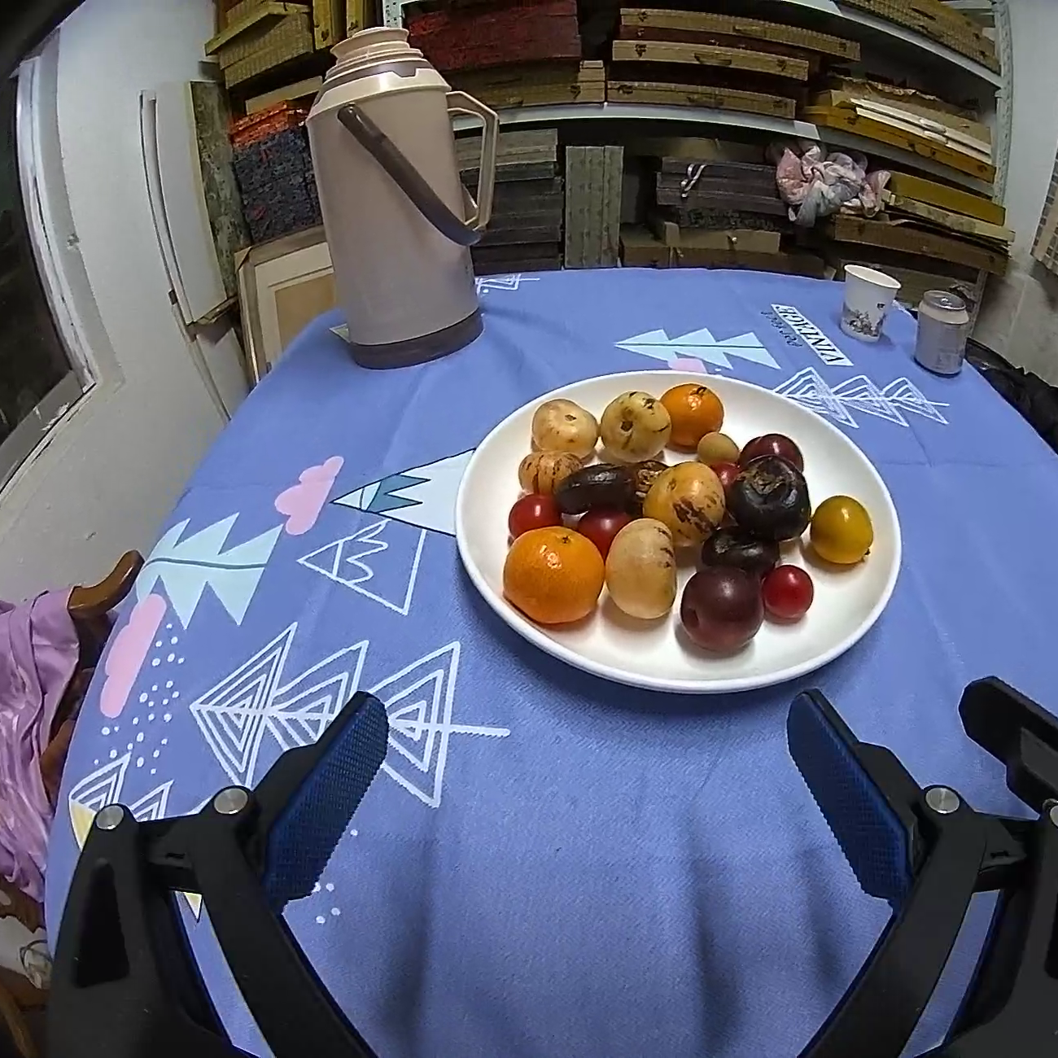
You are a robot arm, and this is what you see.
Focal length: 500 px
(1) From the camera, which is not to the right of the other, the orange located at x=553, y=574 or the white paper cup?
Solution: The orange
(2) Shove the white paper cup toward the tall beige thermos jug: does it go left or right in this picture?
Solution: Left
(3) If the tall beige thermos jug and the orange located at x=553, y=574 were towed in a line straight toward the camera, would the orange located at x=553, y=574 be in front?
Solution: Yes
(4) Suppose one were moved onto the camera's line of sight to the other, both keeping their distances. Which of the white paper cup or the orange located at x=553, y=574 would be blocked?
Solution: The white paper cup
